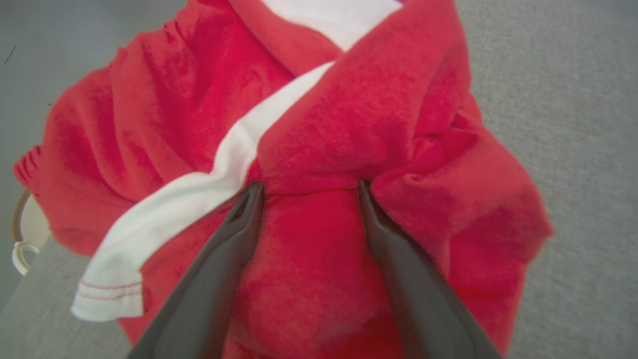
(1) Estimate the real-world distance between pixel (519, 37) and pixel (544, 331).
a: 18.3 cm b: 8.7 cm c: 26.7 cm d: 12.6 cm
Solution: d: 12.6 cm
(2) How far does the camera sit from pixel (440, 326)?
a: 10.3 cm b: 38.5 cm c: 19.9 cm d: 5.3 cm
Solution: d: 5.3 cm
(3) Compute the depth of pixel (545, 144) in camera coordinates.
a: 9.2 cm b: 16.2 cm c: 28.5 cm d: 50.2 cm
Solution: a: 9.2 cm
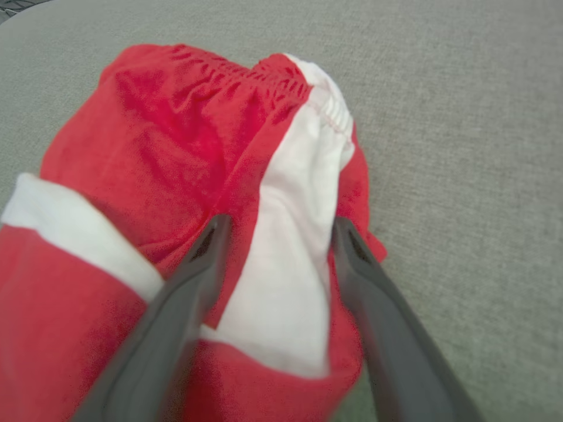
(4) Estimate the real-world distance between pixel (512, 192) and pixel (512, 259).
a: 2.8 cm b: 5.4 cm c: 10.5 cm
Solution: a: 2.8 cm
(5) How far does the camera sit from pixel (421, 240)?
a: 11.0 cm b: 7.3 cm
Solution: a: 11.0 cm
(6) Compute the depth of pixel (538, 48) in camera coordinates.
a: 24.7 cm b: 14.4 cm c: 4.9 cm d: 8.4 cm
Solution: b: 14.4 cm
